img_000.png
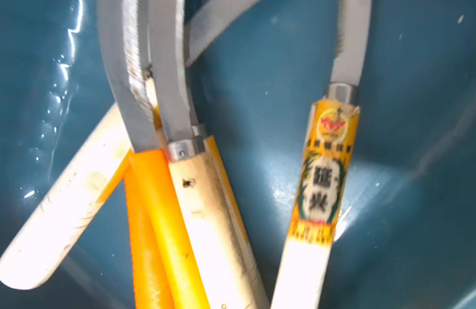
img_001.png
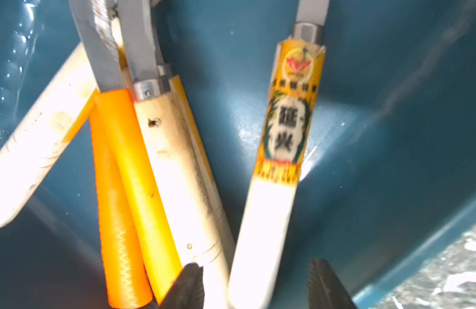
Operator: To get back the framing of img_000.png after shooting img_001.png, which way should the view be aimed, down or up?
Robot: up
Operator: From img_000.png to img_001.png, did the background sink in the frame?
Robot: no
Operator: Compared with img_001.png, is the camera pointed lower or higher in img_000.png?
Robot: higher
